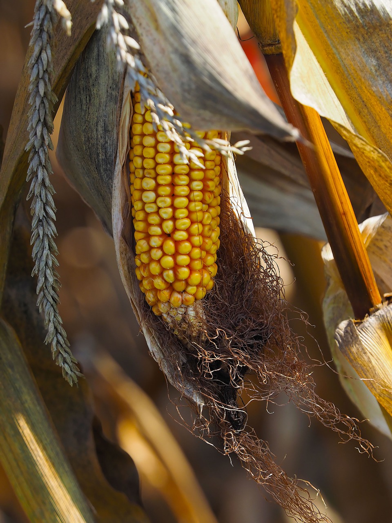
Query: Is the corn cob nearer than 0.11 metres to the camera or not?
Result: No.
Query: How far off is the corn husk leaf at pixel x=98, y=128 from whoever took this picture?
Result: 0.279 metres.
Query: More than 0.56 metres between the camera and the spot at pixel x=46, y=23?
Result: No.
